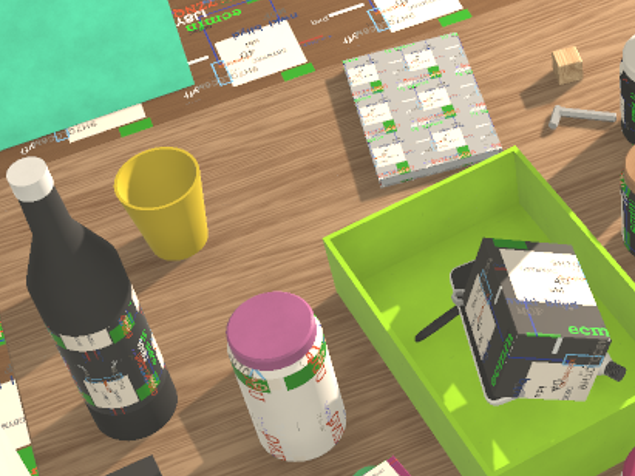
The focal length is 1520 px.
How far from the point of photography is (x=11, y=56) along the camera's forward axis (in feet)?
8.72

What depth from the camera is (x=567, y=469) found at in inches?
47.55

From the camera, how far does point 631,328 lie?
130.8cm

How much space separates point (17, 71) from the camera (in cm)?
268.4

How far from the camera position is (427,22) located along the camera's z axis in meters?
2.83

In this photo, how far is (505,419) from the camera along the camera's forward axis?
1.28 m

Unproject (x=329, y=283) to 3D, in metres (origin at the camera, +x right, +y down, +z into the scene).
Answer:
(0.012, 0.043, 1.424)

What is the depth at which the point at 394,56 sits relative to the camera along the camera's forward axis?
5.247ft

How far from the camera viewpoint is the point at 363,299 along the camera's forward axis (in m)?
1.31

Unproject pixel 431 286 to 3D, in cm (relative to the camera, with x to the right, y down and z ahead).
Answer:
(10.5, 4.5, 139.6)

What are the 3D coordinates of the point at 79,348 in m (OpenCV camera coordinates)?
(-0.191, 0.089, 1.248)

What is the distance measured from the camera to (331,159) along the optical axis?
1.53 metres

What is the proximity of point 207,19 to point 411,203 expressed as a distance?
5.376 ft
